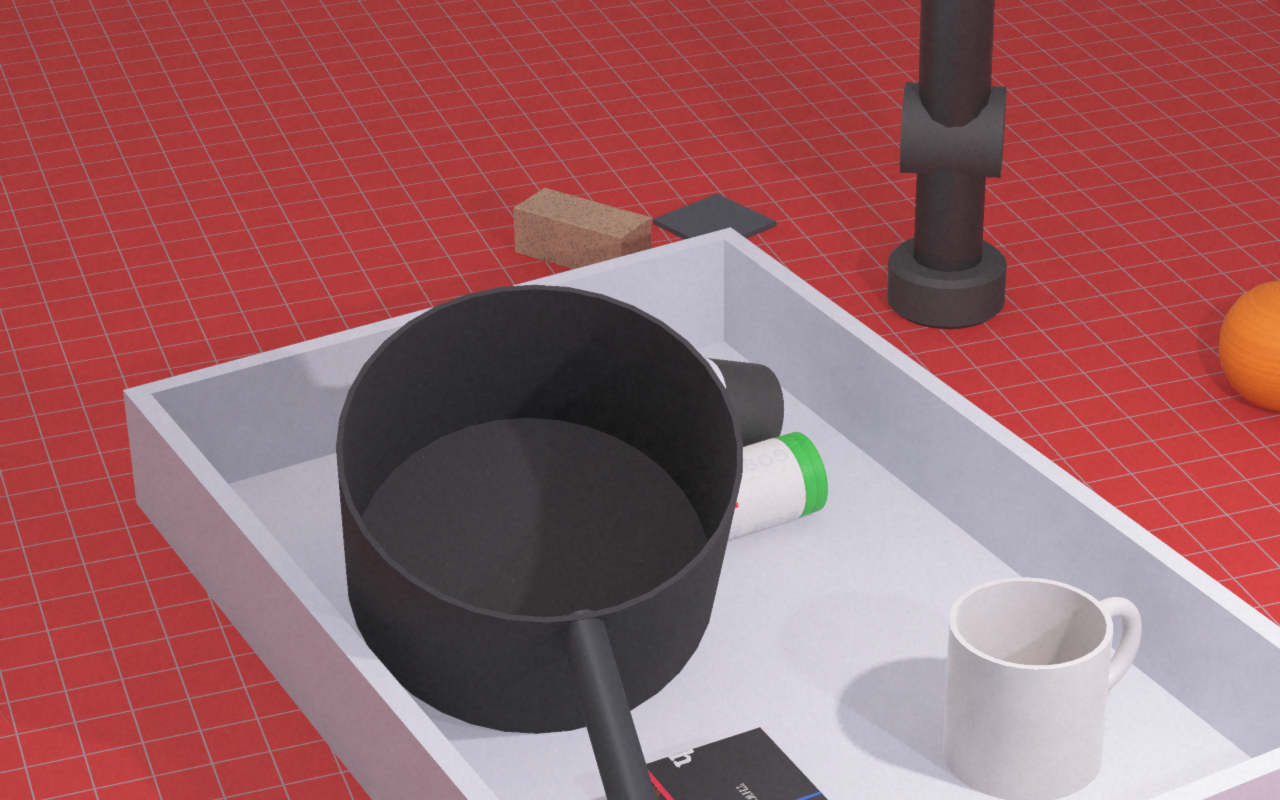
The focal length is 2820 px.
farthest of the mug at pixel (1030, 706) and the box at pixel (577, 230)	The box.
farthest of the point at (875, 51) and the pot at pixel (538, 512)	The point at (875, 51).
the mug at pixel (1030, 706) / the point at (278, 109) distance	0.97 m.
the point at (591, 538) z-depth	1.49 m.
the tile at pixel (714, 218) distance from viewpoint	1.93 m.
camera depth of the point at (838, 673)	1.46 m.
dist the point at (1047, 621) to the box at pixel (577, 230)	0.56 m.
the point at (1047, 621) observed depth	1.40 m.
